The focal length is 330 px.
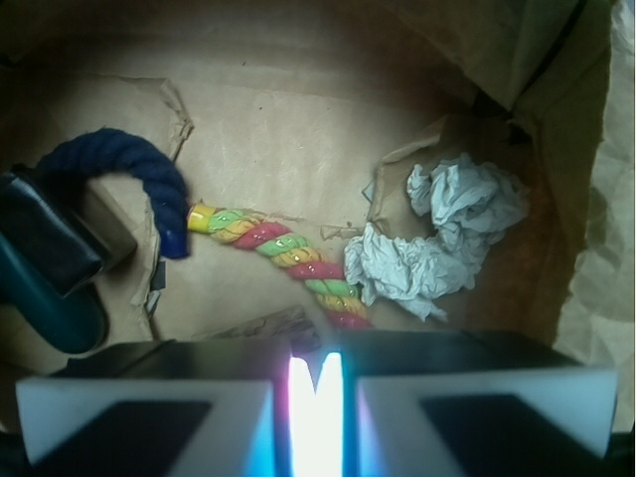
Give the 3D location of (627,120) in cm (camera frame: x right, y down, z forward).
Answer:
(6.5, -2.5, 5.7)

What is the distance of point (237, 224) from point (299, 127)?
0.057 metres

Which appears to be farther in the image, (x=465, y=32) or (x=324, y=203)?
(x=324, y=203)

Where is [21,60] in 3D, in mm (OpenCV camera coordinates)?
(-139, -91, 144)

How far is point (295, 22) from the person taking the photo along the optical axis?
14.9 cm

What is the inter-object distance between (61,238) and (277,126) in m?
0.104

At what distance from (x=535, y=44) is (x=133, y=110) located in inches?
6.40

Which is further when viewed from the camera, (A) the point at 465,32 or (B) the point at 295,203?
(B) the point at 295,203

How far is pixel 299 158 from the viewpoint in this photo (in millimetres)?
162

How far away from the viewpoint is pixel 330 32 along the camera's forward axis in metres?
0.151

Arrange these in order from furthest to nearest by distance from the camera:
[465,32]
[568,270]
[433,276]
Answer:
[433,276] > [465,32] > [568,270]

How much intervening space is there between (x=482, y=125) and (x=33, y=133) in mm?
221

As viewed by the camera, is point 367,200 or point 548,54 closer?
point 548,54

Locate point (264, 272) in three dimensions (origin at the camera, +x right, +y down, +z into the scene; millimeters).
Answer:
(-19, 15, 163)

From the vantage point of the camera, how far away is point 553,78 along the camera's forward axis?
0.268 ft

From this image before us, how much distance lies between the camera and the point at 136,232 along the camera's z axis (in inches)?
6.17

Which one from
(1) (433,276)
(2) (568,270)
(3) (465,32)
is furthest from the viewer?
(1) (433,276)

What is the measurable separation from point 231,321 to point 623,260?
0.148 meters

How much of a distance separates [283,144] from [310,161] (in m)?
0.016

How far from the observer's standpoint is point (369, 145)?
0.163 metres

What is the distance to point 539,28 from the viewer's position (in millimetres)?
77

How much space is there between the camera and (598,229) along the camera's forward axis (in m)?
0.063

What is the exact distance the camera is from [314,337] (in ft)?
0.525
